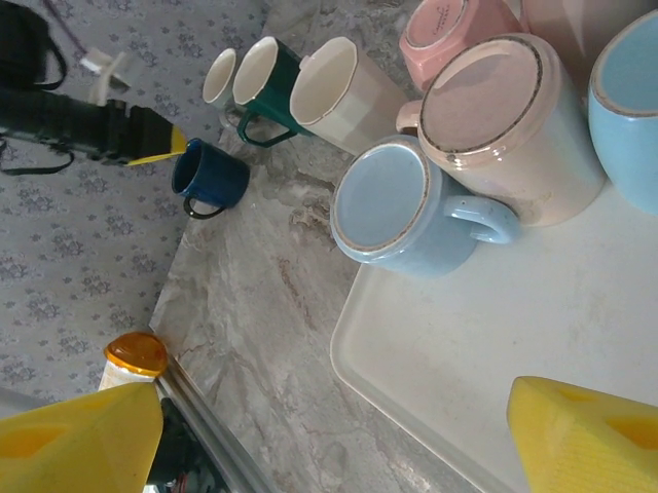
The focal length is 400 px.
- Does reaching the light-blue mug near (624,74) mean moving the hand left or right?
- Pretty sure it's right.
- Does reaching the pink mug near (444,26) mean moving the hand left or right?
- Pretty sure it's right.
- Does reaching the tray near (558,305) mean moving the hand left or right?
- Pretty sure it's right.
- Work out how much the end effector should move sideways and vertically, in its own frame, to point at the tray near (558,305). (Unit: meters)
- The sideways and vertical offset from the gripper's axis to the tray near (558,305) is 0.156 meters to the right and 0.081 meters down.
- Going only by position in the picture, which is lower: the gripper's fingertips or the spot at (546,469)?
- In the picture, the spot at (546,469) appears lower than the gripper's fingertips.
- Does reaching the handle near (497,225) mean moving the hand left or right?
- Pretty sure it's right.
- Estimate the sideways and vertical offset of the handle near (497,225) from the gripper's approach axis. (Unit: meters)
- To center the handle near (497,225) on the tool axis, the gripper moves 0.109 meters to the right and 0.028 meters down.
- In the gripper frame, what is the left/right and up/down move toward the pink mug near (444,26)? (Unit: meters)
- Go 0.077 meters to the right and 0.092 meters up.
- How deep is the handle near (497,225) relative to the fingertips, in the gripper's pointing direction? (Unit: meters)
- Roughly 0.174 meters ahead of the tips.
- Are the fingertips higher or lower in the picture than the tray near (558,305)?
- The fingertips are lower in the picture.
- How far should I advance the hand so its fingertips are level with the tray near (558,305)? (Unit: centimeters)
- Something like 16.1 centimeters.
